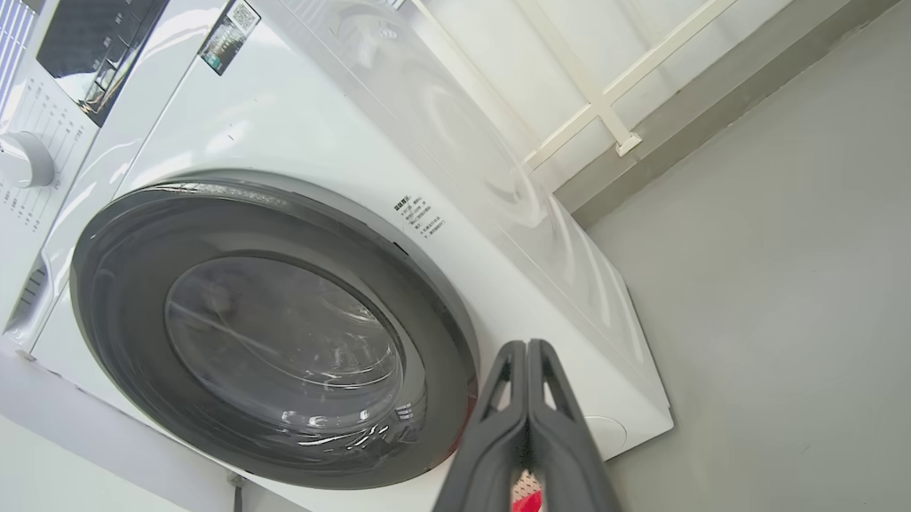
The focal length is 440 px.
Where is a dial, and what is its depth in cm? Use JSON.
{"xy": [25, 158], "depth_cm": 41.5}
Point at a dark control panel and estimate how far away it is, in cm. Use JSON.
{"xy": [101, 35], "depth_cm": 37.2}
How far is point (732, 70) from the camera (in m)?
1.146
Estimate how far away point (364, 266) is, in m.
0.425
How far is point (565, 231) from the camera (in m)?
0.725
